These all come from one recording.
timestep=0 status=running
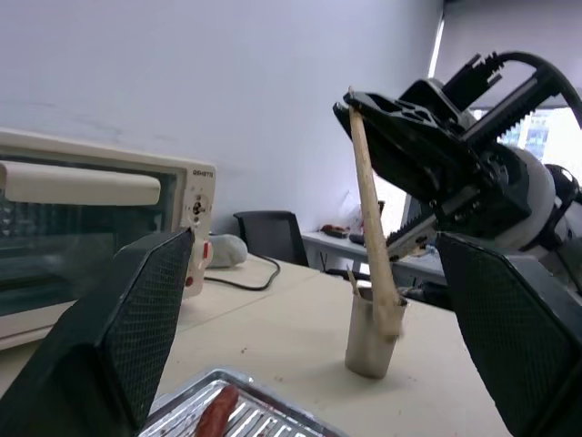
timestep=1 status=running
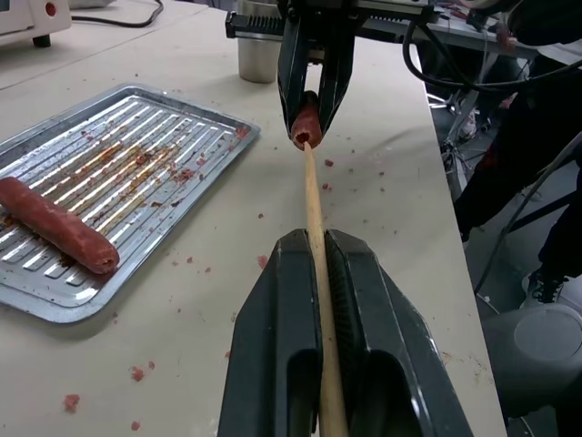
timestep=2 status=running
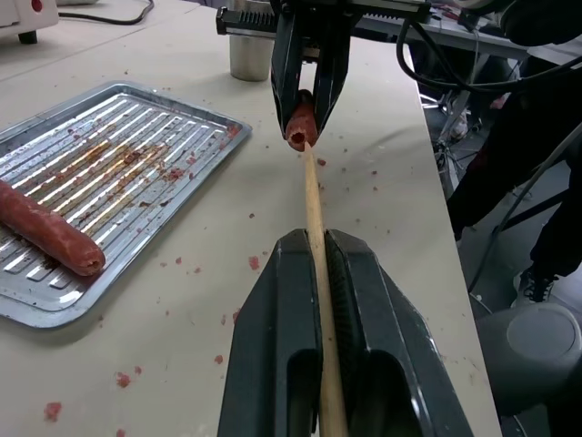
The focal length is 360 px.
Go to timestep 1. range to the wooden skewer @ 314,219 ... 109mm.
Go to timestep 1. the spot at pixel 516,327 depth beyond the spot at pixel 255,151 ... 48mm.
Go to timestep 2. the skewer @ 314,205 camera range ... 120mm.
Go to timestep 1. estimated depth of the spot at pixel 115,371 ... 156mm.
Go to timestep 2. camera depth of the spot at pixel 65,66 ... 387mm.
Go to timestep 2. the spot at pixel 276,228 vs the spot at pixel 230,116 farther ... The spot at pixel 230,116.
